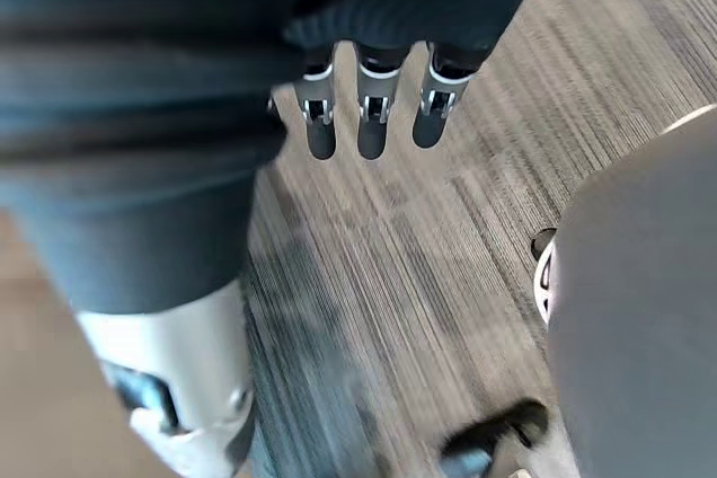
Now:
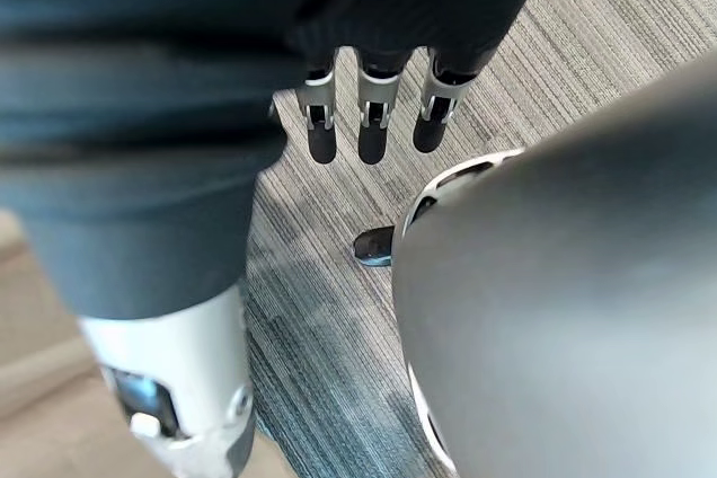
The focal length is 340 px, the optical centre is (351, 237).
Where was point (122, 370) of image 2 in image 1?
on the gripper
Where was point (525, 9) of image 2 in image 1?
[613, 30]
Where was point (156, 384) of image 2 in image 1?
on the gripper
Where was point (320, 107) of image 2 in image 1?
on the gripper
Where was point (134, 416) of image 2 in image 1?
on the gripper
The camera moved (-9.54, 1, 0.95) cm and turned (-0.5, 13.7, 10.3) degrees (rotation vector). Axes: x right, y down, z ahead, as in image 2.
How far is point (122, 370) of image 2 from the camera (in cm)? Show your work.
In image 1: it moves with the camera, so can't triangulate
Estimated depth ≈ 7.1 cm
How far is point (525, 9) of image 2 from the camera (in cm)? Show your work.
In image 1: (613, 30)
Lens distortion: small
Corrected for the turn = (613, 30) rotated by (0.5, -13.7, -10.3) degrees = (469, 20)
Shift in x = 469 - 525 = -56 px
Pixels from centre = 469 - 351 = 118 px
Depth = (focal length · move right - pixels from centre · move ahead) / shift = (340 · (-9.54) - 118 · 0.95) / (-56) = (-3243.6 - 112.1) / (-56) = -3355.7 / (-56) = 59.9 cm
